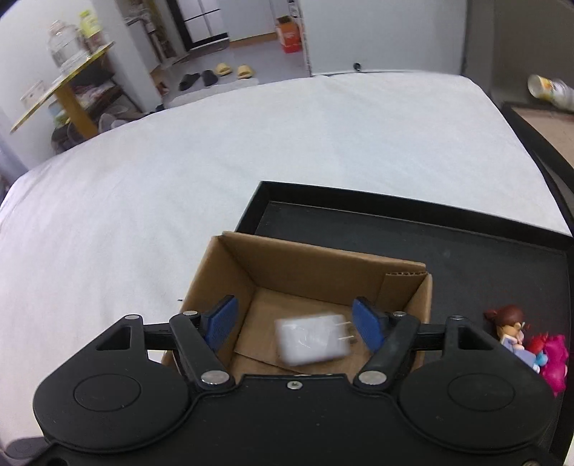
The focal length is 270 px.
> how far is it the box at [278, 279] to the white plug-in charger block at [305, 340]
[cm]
5.3 cm
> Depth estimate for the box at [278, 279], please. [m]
0.202 m
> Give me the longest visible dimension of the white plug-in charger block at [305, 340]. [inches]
2.2 in
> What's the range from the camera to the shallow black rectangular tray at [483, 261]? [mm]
223 mm
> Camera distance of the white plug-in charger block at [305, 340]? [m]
0.194 m
